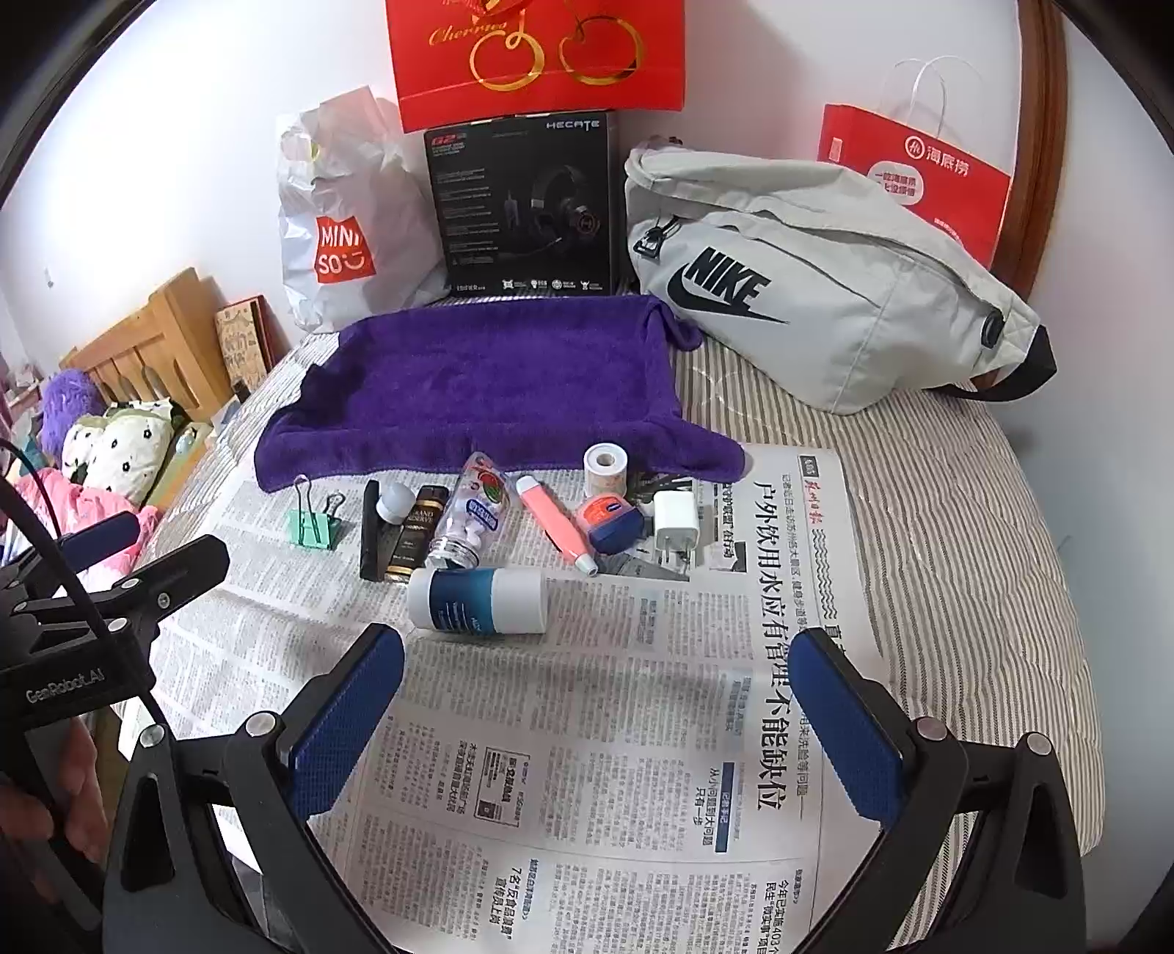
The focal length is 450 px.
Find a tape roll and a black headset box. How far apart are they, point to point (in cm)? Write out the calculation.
Tape roll: pixel (605, 461), depth ~ 29.9 cm
Black headset box: pixel (527, 194), depth ~ 41.2 cm
Difference across the image ~ 32.3 cm
Depth difference = 41.2 - 29.9 = 11.3 cm
Straight-line distance = sqrt(difference across the image**2 + depth difference**2) = sqrt(32.3**2 + 11.3**2) = 34.2 cm
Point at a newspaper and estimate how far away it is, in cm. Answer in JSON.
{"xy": [621, 780], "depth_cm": 18.9}
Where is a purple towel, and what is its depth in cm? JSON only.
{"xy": [532, 382], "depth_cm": 39.1}
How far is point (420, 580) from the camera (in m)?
0.230
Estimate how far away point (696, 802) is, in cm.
18.0
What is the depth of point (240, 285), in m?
0.625
